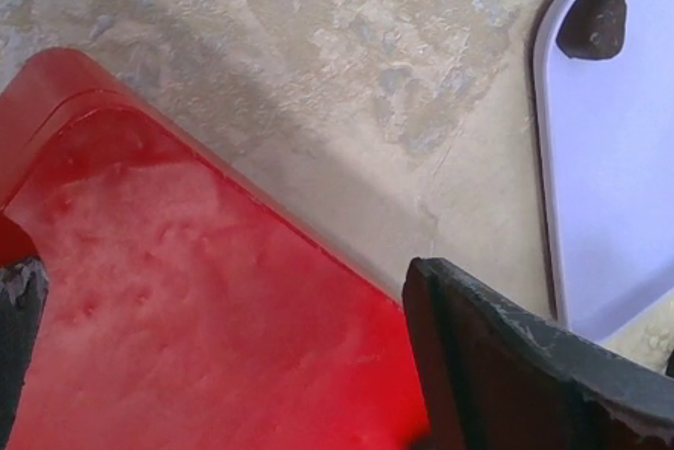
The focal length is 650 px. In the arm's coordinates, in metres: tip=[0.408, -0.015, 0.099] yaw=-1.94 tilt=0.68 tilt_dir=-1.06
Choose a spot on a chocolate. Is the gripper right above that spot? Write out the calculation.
Chocolate: pixel (589, 37)
Spot straight below the gripper: (203, 236)
Gap right in the image ≈ 0.199 m
Gap up in the image ≈ 0.033 m
Image right, in the arm's axes = (cos(yaw), sin(yaw)) = (cos(-1.94), sin(-1.94)) = (-0.361, -0.933)
Image up, in the arm's axes = (-sin(yaw), cos(yaw)) = (0.933, -0.361)
Move = gap right * image right + gap up * image up = 0.199 * (-0.361, -0.933) + 0.033 * (0.933, -0.361) = (-0.041, -0.198) m
New position = tip + move = (0.408, -0.015) + (-0.041, -0.198) = (0.367, -0.213) m
Length of the move = sqrt((-0.041)^2 + (-0.198)^2) = 0.202 m
Lined up (within 0.02 m)? 0.202 >= 0.02, so no
